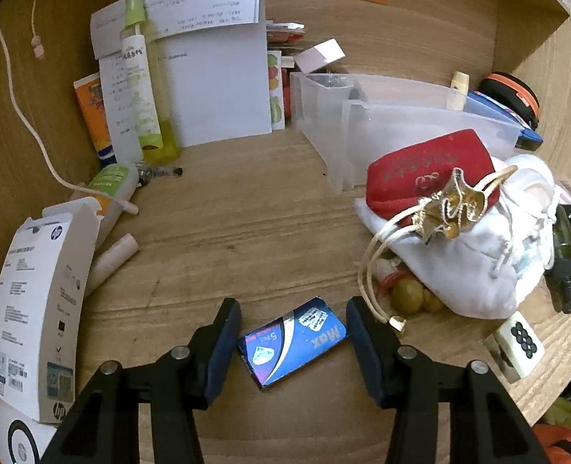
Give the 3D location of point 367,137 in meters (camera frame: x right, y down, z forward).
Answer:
(0.061, -0.071, 0.175)

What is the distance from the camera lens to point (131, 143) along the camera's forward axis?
0.853ft

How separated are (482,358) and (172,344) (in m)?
0.17

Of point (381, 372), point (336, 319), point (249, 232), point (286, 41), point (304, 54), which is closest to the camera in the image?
point (381, 372)

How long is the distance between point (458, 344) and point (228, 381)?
11.9 cm

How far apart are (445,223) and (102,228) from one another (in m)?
0.23

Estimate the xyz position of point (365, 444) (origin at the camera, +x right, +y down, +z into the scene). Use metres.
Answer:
(0.033, 0.089, 0.075)

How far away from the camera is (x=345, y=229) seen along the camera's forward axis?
17.4 centimetres

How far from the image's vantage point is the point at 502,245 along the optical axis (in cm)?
8.8

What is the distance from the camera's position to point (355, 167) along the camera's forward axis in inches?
7.64

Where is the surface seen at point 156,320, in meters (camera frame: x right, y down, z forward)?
(-0.074, 0.050, 0.126)

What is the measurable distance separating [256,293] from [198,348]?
64 millimetres

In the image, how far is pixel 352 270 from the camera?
147mm

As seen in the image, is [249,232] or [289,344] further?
[249,232]

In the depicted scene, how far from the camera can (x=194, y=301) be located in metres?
0.14

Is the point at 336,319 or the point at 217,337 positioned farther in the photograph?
the point at 336,319

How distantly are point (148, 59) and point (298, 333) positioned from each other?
282 mm

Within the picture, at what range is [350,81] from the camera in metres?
0.28

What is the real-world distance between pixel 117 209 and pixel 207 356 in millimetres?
175

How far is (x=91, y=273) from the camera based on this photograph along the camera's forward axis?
0.436 ft

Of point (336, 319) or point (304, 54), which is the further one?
point (304, 54)

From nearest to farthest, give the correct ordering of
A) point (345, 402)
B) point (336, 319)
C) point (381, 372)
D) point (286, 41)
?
point (381, 372) < point (345, 402) < point (336, 319) < point (286, 41)

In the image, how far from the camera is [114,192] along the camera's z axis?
18.9 cm
